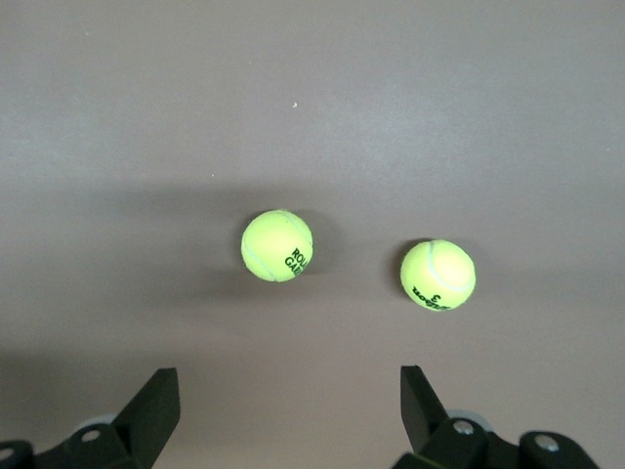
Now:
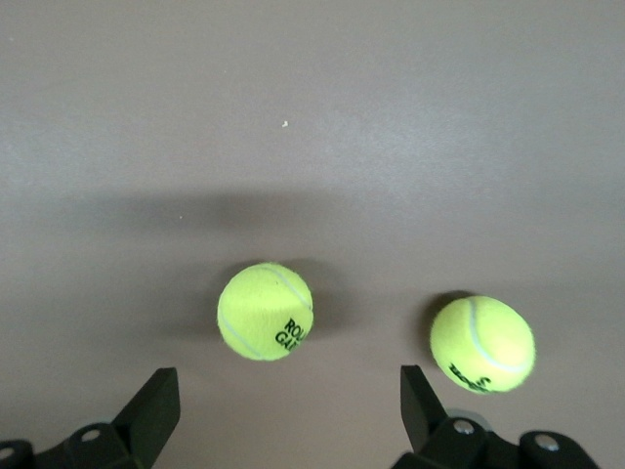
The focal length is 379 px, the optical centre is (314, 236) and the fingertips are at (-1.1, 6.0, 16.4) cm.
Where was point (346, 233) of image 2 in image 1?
[339, 190]
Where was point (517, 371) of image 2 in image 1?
[460, 290]
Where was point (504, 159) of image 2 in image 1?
[461, 137]
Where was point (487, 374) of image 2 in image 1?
[438, 292]
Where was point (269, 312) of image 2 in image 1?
[280, 242]
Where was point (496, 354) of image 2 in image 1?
[446, 278]
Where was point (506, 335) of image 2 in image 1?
[453, 265]
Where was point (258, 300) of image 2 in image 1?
[273, 234]
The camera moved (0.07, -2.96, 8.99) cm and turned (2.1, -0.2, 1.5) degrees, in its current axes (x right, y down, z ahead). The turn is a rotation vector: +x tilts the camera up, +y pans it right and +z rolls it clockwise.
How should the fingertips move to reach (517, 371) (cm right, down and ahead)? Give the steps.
In image 1: (460, 290)
Lens distortion: small
Without the rotation = (460, 290) rotated by (-2.1, 0.2, -1.5) degrees = (464, 300)
Parallax in y = 300 - 371 = -71 px
Pixels from centre = 300 - 236 = 64 px
Depth = (focal length × move down - pixels from centre × move ahead) / parallax = (379 × (-2.96) - 64 × 8.99) / (-71) = (-1121.84 - 575.36) / (-71) = -1697.2 / (-71) = 23.9 cm
Right of the camera ≈ 12.9 cm
Down from the camera ≈ 8.7 cm
Offset = (right, down, depth) - fingertips = (12.9, 8.7, 23.9) - (-1.1, 6.0, 16.4) = (14.0, 2.7, 7.5) cm
Is that point where the fingertips would close? no
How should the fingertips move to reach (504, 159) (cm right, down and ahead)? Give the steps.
In image 1: (461, 137)
Lens distortion: small
Without the rotation = (461, 137) rotated by (-2.1, 0.2, -1.5) degrees = (459, 148)
Parallax in x = 459 - 504 = -45 px
Pixels from centre = 459 - 314 = 145 px
Depth = (focal length × move right - pixels from centre × move ahead) / parallax = (379 × 0.07 - 145 × 8.99) / (-45) = (26.53 - 1303.55) / (-45) = -1277.02 / (-45) = 28.4 cm
Right of the camera = (x - centre x) × depth / focal length = (504 - 314) × 28.4 / 379 = 14.2 cm
Down from the camera = (y - centre y) × depth / focal length = (159 - 236) × 28.4 / 379 = -5.8 cm
Offset = (right, down, depth) - fingertips = (14.2, -5.8, 28.4) - (-1.1, 6.0, 16.4) = (15.3, -11.8, 12.0) cm
Is that point where the fingertips would close? no
